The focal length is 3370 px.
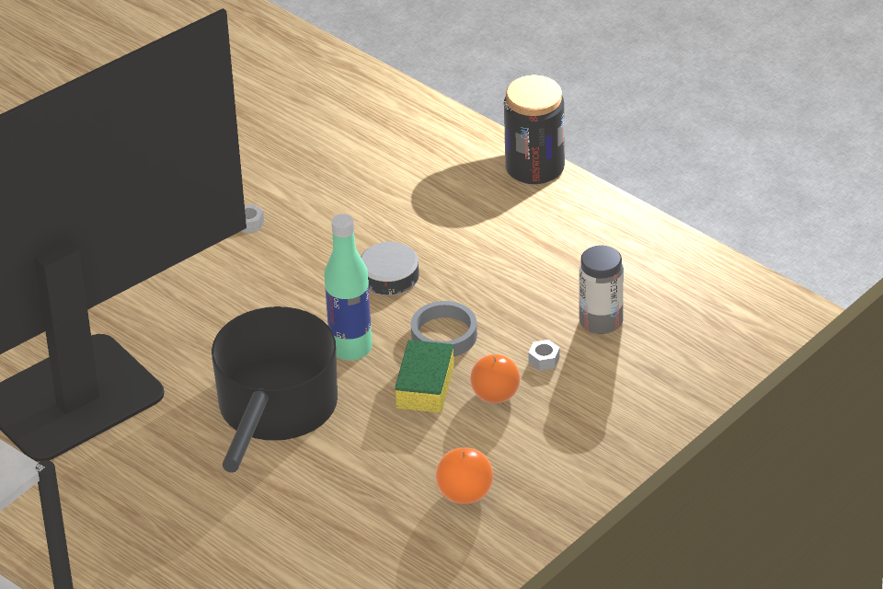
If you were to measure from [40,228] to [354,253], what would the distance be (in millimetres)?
443

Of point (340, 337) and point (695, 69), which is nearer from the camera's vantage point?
point (340, 337)

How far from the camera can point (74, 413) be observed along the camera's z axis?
463.8 cm

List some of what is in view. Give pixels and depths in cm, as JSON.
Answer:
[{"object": "bottle", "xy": [348, 293], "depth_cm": 463.1}, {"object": "jar", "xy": [601, 290], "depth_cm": 467.6}]

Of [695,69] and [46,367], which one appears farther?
[695,69]

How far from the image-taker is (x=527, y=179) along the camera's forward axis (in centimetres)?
497.4

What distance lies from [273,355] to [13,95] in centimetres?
74.4

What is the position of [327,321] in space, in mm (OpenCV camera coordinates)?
(-158, 38, 4697)

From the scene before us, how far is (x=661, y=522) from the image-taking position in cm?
440.5

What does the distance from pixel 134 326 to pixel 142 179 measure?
32.6 centimetres

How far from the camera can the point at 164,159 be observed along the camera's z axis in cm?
453.1

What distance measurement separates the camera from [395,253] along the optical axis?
4828 mm

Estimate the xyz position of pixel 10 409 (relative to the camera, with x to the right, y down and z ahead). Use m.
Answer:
(-0.594, 0.158, 4.648)

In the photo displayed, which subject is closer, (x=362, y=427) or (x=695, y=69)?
(x=362, y=427)

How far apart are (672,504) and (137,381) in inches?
31.09

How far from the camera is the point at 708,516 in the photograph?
177.38 inches

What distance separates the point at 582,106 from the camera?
6079mm

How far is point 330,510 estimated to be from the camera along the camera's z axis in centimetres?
449.8
